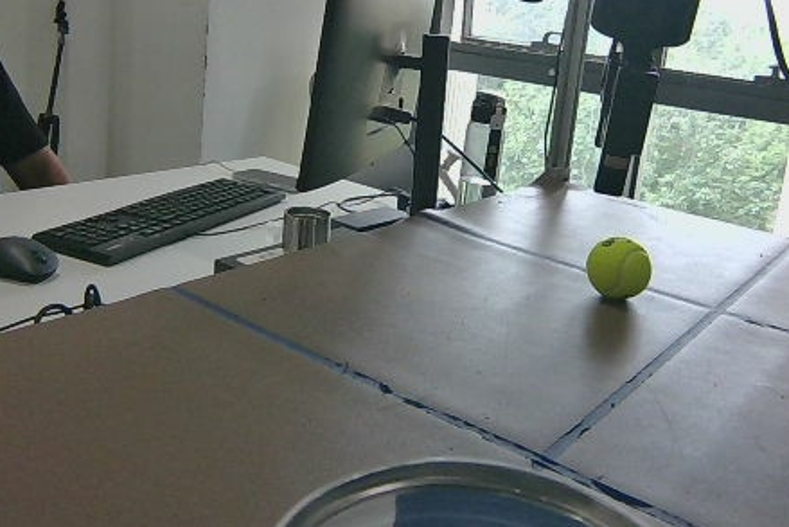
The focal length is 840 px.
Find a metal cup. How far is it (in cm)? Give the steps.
Pixel: (304, 223)
Edges: (283, 229), (329, 229)
Size in the image = 329 - 283 = 46 px
True size ≈ 5.6 cm
Depth = focal length * true size / size in the image = 840 * 5.6 / 46 = 102.3 cm
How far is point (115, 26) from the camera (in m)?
2.60
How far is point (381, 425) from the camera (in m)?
0.59
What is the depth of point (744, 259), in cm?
108.6
